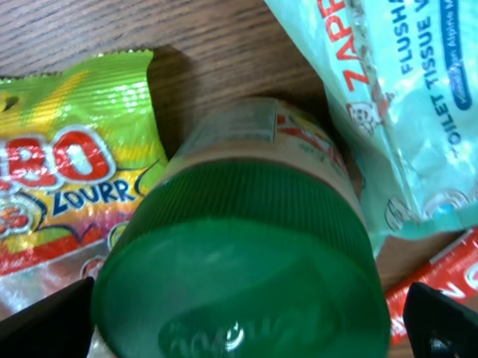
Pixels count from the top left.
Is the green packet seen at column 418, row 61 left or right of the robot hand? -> Right.
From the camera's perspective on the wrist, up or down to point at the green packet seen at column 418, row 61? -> Up.
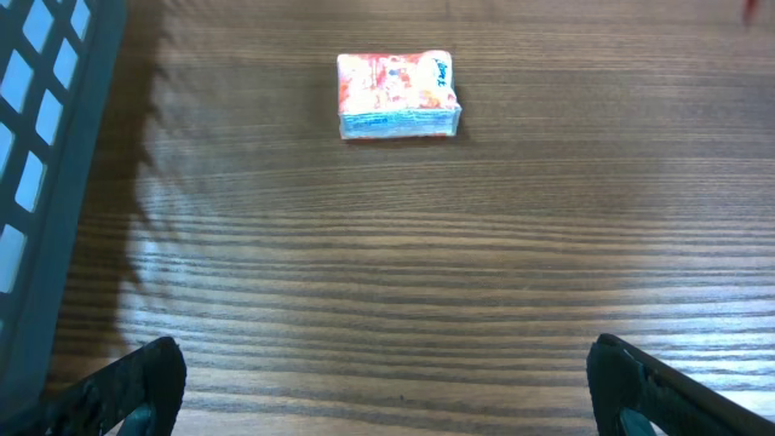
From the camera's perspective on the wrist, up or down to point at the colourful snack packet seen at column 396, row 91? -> Up.
